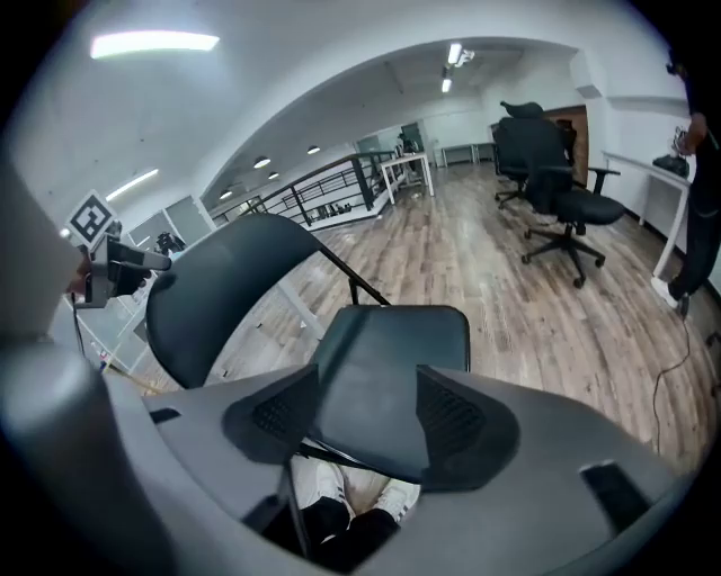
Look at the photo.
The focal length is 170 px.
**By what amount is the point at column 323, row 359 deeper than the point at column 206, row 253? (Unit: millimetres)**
155

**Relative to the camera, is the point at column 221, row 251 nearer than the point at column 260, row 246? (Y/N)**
Y

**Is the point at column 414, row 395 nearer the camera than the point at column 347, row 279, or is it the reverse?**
point at column 414, row 395

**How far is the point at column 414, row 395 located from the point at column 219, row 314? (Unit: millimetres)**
411

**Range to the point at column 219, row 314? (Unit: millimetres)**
274

